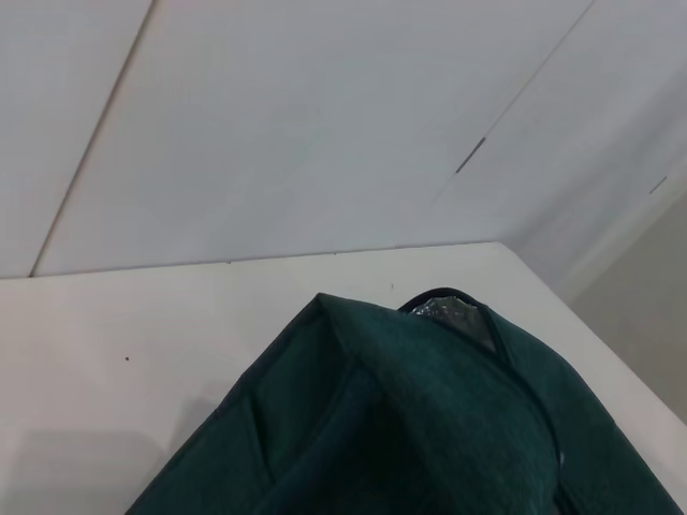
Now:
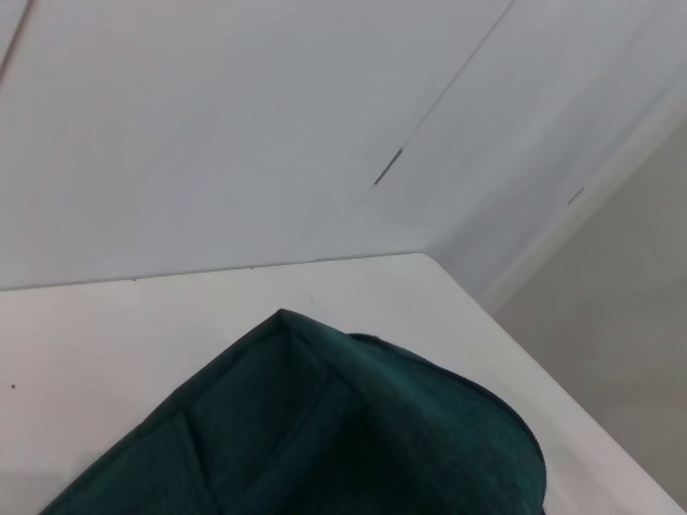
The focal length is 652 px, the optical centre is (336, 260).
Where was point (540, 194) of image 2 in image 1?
[622, 183]
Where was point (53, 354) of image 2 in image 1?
[157, 330]
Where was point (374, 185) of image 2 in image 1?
[453, 173]
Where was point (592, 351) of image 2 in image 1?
[670, 346]
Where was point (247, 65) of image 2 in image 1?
[340, 59]
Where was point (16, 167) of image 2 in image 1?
[131, 158]
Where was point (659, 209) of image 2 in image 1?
out of view
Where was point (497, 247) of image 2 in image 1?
[574, 237]
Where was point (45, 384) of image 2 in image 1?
[152, 358]
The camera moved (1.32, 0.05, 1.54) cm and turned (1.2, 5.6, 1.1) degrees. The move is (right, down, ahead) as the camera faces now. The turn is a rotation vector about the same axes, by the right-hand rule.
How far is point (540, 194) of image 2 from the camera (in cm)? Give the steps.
Match in image 1: (622, 183)
Lens distortion: small
Without the rotation = (622, 183) rotated by (-1.2, -5.6, -1.1) degrees = (547, 195)
Parallax in x = 547 - 540 = 7 px, too small to triangulate
Depth by eye: about 106.3 cm
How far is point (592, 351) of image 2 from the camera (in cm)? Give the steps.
Match in image 1: (670, 346)
Lens distortion: small
Without the rotation = (670, 346) rotated by (-1.2, -5.6, -1.1) degrees = (596, 350)
Parallax in x = 596 - 592 = 4 px, too small to triangulate
Depth by eye: about 157.9 cm
